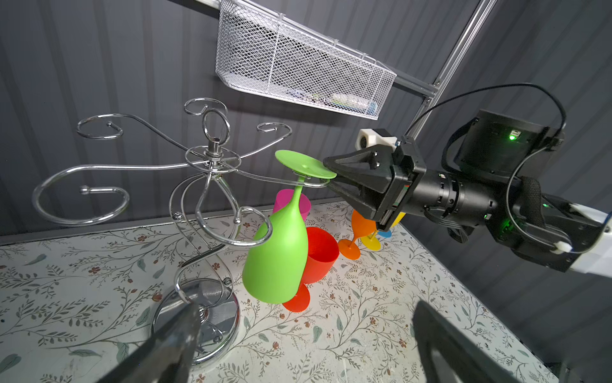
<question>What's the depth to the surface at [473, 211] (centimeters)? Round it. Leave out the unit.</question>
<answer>24</answer>
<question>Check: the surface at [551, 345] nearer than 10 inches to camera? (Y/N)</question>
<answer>N</answer>
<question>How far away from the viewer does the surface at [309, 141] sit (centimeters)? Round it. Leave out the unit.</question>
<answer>67</answer>
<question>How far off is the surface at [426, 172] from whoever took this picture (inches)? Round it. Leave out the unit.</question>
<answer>10</answer>
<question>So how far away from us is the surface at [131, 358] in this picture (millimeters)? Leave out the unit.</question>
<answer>65</answer>
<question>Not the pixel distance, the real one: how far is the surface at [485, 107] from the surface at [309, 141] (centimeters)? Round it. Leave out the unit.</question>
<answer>58</answer>
